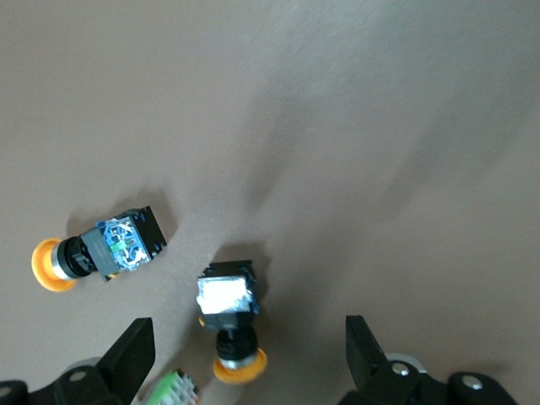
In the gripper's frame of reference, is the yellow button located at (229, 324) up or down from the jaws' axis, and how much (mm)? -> down by 26
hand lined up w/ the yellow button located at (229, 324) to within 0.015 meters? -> no
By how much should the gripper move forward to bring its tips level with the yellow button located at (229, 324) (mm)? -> 49
